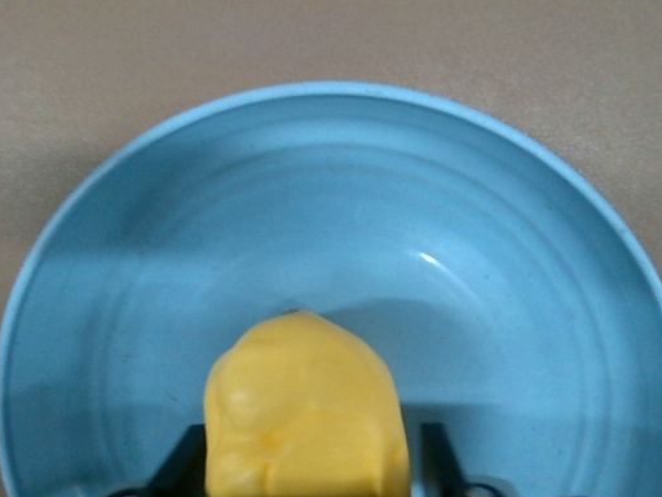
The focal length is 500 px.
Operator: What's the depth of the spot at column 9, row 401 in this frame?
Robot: I'd say 14.9 centimetres.
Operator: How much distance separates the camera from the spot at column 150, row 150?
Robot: Around 13.4 centimetres.
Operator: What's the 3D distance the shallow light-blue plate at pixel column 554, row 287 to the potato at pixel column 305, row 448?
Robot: approx 7.8 centimetres
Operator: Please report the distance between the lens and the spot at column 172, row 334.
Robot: 15.2 centimetres.
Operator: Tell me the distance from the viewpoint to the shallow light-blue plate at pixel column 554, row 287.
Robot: Estimated at 13.4 centimetres.
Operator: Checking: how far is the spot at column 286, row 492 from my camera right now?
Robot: 10.9 centimetres or so.
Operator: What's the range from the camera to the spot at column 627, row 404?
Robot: It's roughly 13.3 centimetres from the lens.
